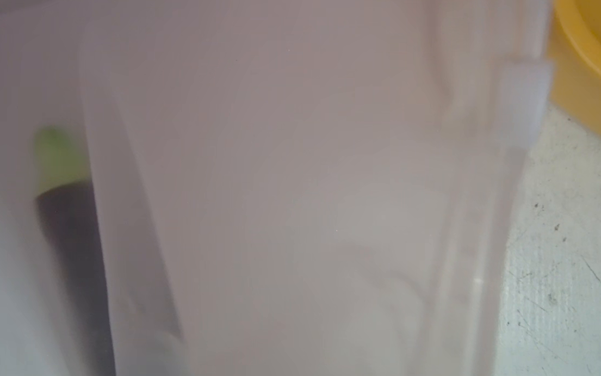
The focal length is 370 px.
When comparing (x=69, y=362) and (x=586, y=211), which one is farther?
(x=586, y=211)

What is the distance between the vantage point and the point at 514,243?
205mm

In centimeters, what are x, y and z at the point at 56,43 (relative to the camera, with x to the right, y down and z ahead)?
(-10.3, -5.7, 16.6)

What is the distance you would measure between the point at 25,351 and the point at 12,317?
17 millimetres

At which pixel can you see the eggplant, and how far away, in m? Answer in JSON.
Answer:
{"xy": [69, 245], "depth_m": 0.176}

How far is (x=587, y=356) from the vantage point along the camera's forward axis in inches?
8.75

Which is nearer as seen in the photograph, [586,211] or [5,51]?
[5,51]

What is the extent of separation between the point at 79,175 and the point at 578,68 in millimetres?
216

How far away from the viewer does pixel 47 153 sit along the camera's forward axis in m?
0.171

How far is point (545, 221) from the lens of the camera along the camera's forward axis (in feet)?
0.674

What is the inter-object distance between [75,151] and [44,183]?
20 millimetres

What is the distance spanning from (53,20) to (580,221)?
0.288 metres

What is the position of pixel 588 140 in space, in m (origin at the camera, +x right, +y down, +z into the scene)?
(0.166, -0.025, 0.201)

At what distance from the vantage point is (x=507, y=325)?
21.2cm

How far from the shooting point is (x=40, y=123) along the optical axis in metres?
0.169

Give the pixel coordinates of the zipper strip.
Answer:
(515, 131)

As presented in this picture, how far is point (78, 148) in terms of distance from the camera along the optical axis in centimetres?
17.1

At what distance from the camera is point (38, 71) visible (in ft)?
0.546
